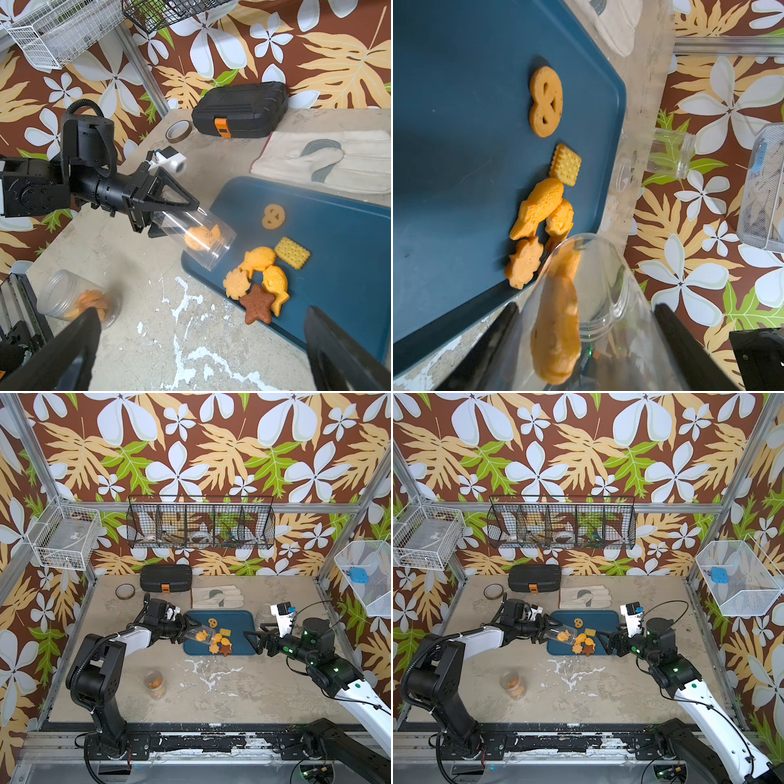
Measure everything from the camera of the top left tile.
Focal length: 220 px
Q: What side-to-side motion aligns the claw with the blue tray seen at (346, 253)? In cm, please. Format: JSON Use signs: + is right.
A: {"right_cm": 20.7}
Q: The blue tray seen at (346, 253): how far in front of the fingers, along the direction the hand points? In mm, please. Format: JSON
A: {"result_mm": 186}
